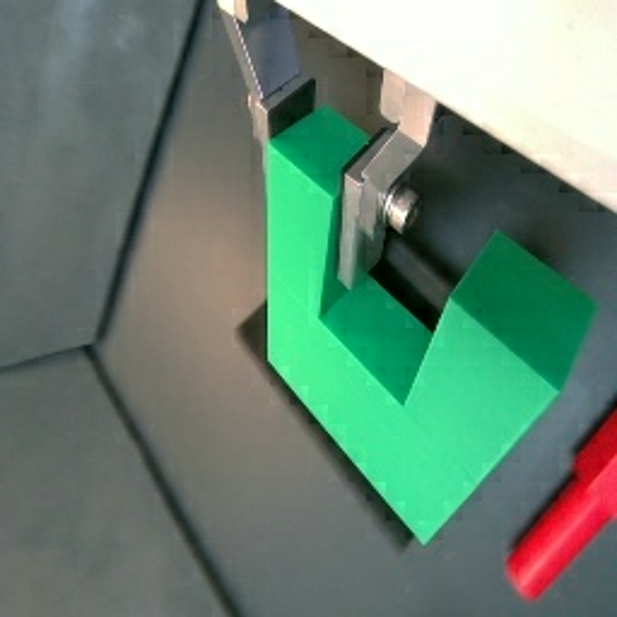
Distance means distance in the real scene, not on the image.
**The spot at 610,382 is how far from the spot at 410,292? Tell me briefly.**
About 8.9 centimetres.

**What depth does the camera see the spot at 126,444 at? Tell me briefly.**
The depth is 31.7 centimetres.

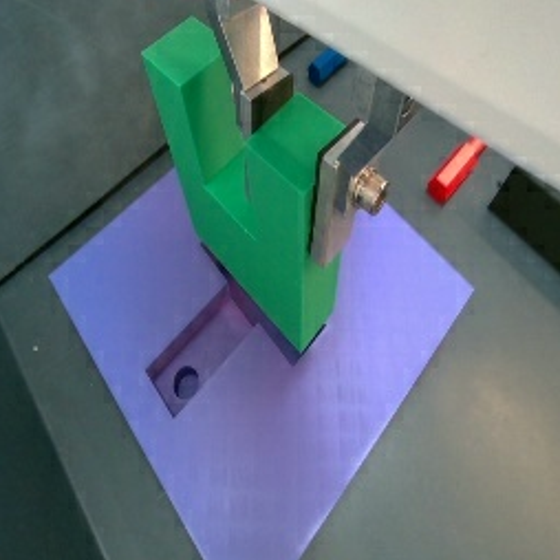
**The spot at 461,437 is how far from the spot at 16,164? Tell me briefly.**
About 42.0 centimetres.

**What depth does the camera see the spot at 16,164 at? Tell me briefly.**
The depth is 30.5 centimetres.

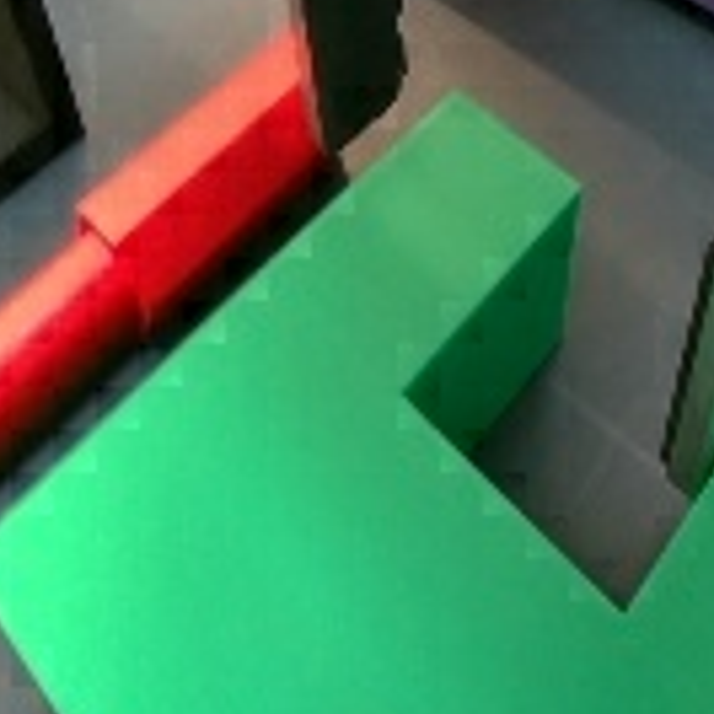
**The spot at 115,147 is how far from the spot at 673,512? Tell me briefly.**
About 13.8 centimetres.

**What depth does the camera see the spot at 115,147 at? Tell me briefly.**
The depth is 20.2 centimetres.

